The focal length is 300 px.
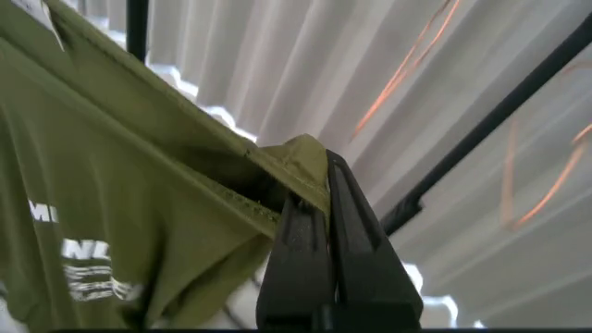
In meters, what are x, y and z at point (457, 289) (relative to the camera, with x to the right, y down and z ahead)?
(0.704, 0.521, 1.272)

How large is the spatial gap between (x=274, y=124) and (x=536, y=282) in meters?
1.205

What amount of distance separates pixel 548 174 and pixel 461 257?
0.445m

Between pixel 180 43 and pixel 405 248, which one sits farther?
pixel 180 43

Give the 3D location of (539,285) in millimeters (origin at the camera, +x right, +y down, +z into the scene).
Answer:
(896, 427, 1072)

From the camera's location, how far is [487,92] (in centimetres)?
92.9

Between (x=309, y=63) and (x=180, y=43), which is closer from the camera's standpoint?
(x=309, y=63)

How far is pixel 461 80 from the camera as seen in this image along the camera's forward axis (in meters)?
0.950

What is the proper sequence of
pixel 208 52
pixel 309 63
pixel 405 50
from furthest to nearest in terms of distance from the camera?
pixel 208 52 → pixel 309 63 → pixel 405 50

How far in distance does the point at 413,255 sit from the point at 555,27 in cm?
96.2

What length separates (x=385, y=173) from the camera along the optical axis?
4.014 feet

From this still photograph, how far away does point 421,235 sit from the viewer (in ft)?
4.147

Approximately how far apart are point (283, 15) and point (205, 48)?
46.4 centimetres

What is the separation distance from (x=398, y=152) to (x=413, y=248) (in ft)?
1.515

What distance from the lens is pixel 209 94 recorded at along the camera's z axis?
1.566m

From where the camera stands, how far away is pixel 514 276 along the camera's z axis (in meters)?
1.113

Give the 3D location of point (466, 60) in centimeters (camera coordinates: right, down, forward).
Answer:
(54.0, -33.5, 92.2)

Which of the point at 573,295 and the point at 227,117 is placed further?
the point at 227,117

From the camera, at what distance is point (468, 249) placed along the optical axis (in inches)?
45.73

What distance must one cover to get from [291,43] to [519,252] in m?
1.164

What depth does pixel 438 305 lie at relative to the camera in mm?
1341

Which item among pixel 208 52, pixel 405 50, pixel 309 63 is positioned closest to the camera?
pixel 405 50

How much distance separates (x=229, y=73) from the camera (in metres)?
1.460
